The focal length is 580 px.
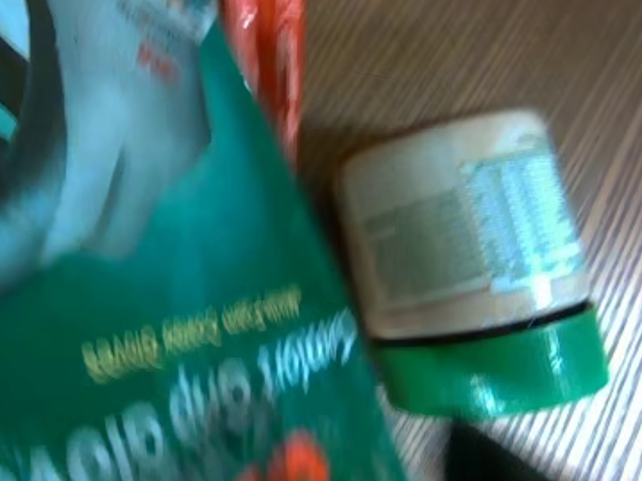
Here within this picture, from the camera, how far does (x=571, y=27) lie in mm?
268

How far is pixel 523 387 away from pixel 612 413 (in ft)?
0.34

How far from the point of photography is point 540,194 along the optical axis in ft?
0.56

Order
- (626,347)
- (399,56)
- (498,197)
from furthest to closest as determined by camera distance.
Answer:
(626,347) > (399,56) > (498,197)

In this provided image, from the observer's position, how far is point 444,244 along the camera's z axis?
0.17m

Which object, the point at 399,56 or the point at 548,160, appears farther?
the point at 399,56

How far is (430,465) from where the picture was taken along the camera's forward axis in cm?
22.2

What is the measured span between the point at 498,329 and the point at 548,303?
0.049 ft

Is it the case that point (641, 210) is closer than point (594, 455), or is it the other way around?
point (594, 455)

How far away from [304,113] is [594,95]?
130 mm

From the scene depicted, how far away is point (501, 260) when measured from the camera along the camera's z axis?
16.9 centimetres

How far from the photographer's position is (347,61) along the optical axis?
23.0cm

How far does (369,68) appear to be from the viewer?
0.23m

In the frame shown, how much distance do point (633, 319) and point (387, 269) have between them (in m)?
0.14

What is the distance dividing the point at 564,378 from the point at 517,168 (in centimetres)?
5.9

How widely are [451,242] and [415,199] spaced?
0.61 inches

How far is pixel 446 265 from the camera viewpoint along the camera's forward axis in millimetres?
172

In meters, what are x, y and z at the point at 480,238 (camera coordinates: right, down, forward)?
(0.043, -0.001, 0.170)

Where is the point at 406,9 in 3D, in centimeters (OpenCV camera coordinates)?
(3.4, -9.4, 24.2)

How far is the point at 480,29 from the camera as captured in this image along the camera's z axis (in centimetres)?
25.2

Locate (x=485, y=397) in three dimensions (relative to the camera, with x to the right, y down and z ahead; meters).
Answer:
(0.045, 0.044, 0.175)

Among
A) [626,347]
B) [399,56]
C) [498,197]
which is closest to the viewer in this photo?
[498,197]
